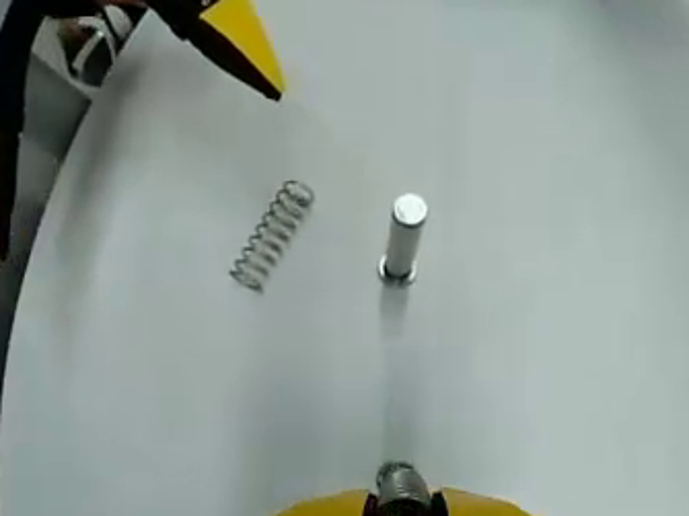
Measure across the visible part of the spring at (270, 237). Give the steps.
Actual size ≈ 5.5 cm
Endpoints: (242, 285), (303, 183)
Size in pixels = √((303 − 242)² + (285 − 183)²) = 119 px
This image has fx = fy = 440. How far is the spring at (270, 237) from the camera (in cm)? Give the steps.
Distance from the camera = focal length × actual size / size in pixels = 440 × 5.5 / 119 = 20.3 cm
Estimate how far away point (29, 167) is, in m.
0.202
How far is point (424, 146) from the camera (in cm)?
21.3
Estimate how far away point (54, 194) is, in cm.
19.6
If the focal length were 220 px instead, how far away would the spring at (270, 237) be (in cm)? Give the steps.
Distance from the camera = focal length × actual size / size in pixels = 220 × 5.5 / 119 = 10.2 cm
